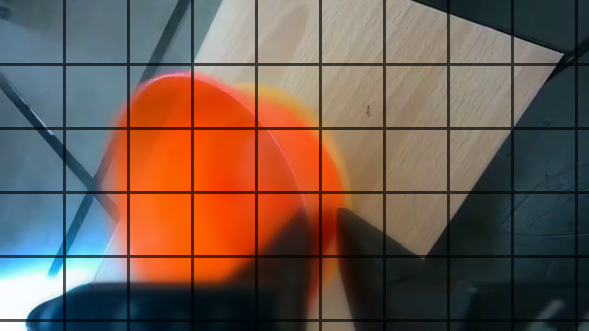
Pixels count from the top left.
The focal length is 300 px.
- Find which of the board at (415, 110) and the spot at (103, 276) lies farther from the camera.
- Seen from the camera, of the board at (415, 110) and the spot at (103, 276) the further one is the spot at (103, 276).
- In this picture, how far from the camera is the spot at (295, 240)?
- The distance from the camera to the spot at (295, 240) is 7.7 cm.
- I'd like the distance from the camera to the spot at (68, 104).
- The distance from the camera to the spot at (68, 104) comes out to 144.6 cm.
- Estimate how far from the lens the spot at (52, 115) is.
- The distance from the camera to the spot at (52, 115) comes out to 149.3 cm.
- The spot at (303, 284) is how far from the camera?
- The camera is separated from the spot at (303, 284) by 6.8 cm.
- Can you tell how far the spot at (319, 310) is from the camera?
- The spot at (319, 310) lies at roughly 17.7 cm from the camera.
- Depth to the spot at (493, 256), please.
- From the viewpoint of this photo, the spot at (493, 256) is 17.1 cm away.
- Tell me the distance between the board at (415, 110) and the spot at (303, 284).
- The board at (415, 110) and the spot at (303, 284) sit about 12.3 cm from each other.
